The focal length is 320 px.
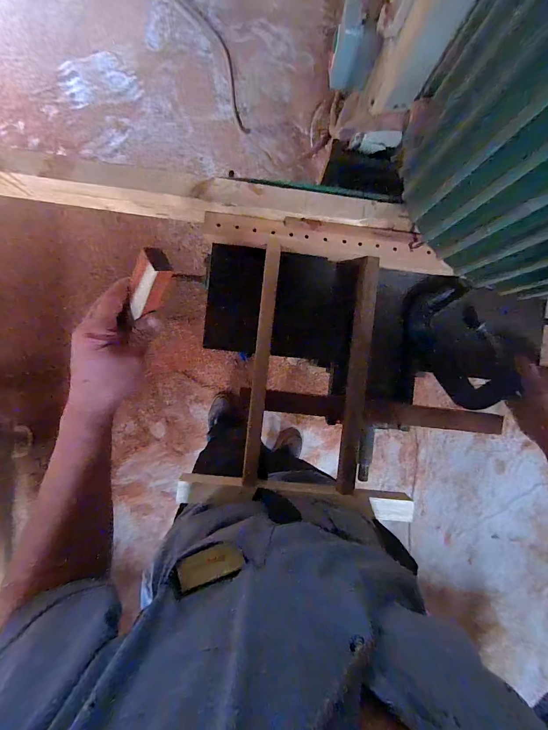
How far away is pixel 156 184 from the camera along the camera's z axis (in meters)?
0.394

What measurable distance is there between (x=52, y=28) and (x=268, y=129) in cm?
87.4

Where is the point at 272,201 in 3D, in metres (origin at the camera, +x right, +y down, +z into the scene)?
(-0.001, -0.208, 0.402)

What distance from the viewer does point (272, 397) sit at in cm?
51.7

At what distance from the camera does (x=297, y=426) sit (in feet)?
1.670

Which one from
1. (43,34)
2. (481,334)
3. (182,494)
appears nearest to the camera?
(182,494)

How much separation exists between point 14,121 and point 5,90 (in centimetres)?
12.0

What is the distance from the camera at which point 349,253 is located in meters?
0.439

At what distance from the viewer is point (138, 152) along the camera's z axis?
126.0cm

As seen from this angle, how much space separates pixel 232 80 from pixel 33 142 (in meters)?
0.800

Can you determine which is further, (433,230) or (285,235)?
(285,235)

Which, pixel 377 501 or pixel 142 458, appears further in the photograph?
pixel 142 458

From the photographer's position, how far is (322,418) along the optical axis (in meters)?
0.503

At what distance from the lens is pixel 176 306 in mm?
1268

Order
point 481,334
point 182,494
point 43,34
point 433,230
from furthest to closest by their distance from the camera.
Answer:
point 43,34 → point 481,334 → point 182,494 → point 433,230

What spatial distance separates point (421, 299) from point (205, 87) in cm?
134.4

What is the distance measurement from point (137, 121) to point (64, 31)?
0.399 meters

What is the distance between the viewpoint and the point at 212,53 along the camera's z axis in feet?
4.115

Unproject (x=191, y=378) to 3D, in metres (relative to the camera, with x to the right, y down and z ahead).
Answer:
(-0.343, 0.055, 1.315)

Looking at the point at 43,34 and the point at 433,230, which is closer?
the point at 433,230

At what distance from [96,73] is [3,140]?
43.2 centimetres

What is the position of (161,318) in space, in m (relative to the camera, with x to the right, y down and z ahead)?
(-0.447, -0.186, 1.265)

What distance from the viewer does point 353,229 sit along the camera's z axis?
42.2cm
